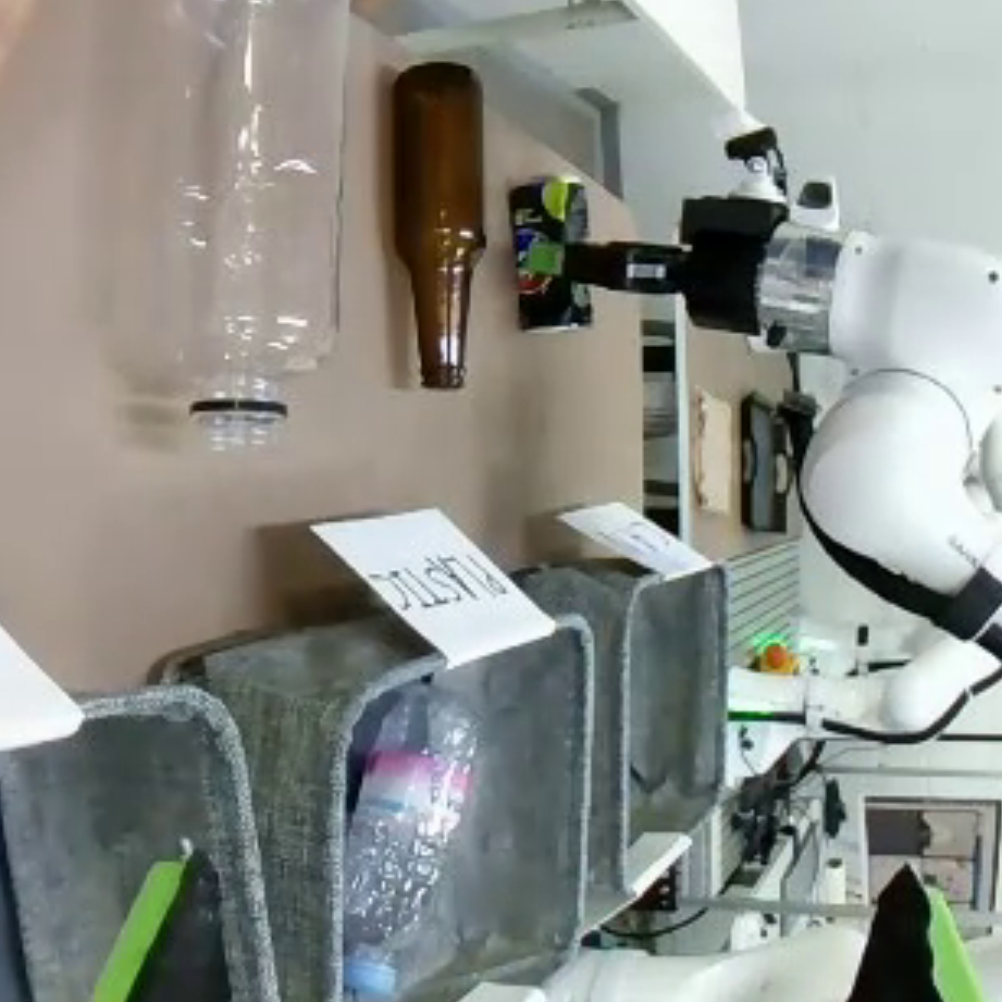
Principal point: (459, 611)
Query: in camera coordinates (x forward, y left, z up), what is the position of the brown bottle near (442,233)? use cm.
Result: (65.9, 1.0, 21.8)
